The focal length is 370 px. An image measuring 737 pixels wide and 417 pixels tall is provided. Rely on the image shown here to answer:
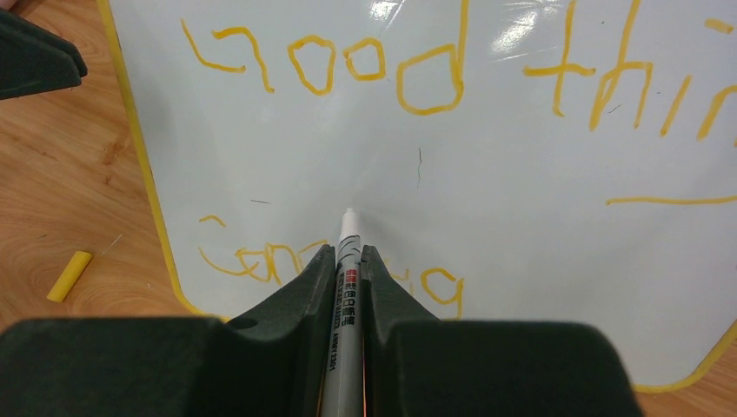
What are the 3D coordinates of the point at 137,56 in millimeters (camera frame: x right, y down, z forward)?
(-111, -73, 180)

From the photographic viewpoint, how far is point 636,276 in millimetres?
201

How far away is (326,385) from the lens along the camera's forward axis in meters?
0.090

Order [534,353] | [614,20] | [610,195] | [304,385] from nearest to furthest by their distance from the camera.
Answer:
[534,353], [304,385], [614,20], [610,195]

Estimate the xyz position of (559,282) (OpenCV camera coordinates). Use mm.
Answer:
(110, 43, 210)

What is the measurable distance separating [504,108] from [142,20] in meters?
0.171

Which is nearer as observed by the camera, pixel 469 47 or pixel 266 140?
pixel 469 47

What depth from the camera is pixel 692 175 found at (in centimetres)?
16.9

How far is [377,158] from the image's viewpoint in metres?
0.188

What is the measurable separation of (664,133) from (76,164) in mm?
447

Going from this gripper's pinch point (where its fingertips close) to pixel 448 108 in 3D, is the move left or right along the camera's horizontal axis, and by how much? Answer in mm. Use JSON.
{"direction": "right", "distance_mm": 44}

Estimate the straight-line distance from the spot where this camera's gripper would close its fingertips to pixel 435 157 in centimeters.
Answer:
6.9

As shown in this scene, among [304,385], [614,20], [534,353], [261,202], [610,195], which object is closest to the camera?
[534,353]

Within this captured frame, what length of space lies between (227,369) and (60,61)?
171 millimetres

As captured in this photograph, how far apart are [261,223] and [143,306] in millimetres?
155

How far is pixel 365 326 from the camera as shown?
0.324 feet

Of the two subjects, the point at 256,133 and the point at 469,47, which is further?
the point at 256,133

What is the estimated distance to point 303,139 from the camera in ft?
0.621

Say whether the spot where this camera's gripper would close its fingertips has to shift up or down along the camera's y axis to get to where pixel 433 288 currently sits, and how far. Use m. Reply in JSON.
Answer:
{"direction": "down", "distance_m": 0.030}

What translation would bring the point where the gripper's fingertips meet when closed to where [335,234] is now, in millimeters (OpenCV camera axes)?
(-12, -3, 67)

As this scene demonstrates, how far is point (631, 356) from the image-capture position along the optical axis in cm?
22.9

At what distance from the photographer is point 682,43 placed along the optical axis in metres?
0.145

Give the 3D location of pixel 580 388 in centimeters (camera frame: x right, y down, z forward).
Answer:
(1.8, 1.5, 3.1)

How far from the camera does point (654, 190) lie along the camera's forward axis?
0.576ft

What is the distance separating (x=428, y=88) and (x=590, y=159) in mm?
83

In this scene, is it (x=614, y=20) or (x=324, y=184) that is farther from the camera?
(x=324, y=184)

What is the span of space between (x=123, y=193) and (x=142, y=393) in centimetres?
36.8
